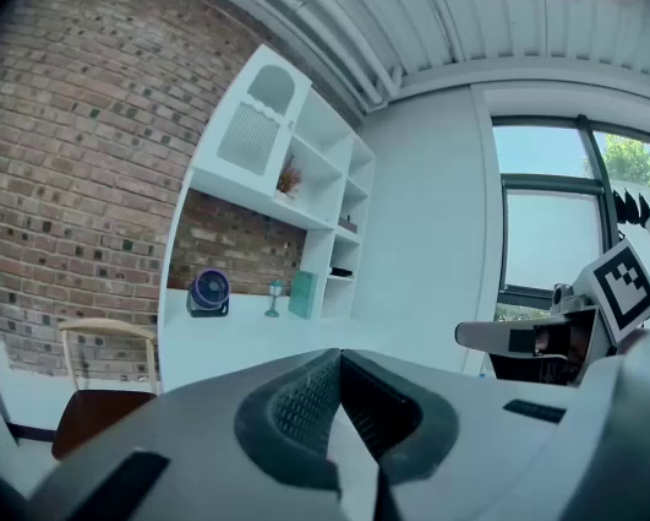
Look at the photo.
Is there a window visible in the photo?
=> Yes, a window is visible on the right side of the photo.
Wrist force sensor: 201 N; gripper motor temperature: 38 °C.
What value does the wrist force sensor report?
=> 201 N
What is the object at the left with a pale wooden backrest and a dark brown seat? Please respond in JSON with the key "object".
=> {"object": "chair"}
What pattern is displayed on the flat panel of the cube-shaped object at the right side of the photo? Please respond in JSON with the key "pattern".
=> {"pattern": "black and white blocky squares, resembling a fiducial marker"}
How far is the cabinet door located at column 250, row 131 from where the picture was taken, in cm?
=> The camera is 57 centimeters from the cabinet door located at column 250, row 131.
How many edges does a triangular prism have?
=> Nine edges
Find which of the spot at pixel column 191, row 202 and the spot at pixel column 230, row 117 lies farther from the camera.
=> The spot at pixel column 191, row 202 lies farther out.
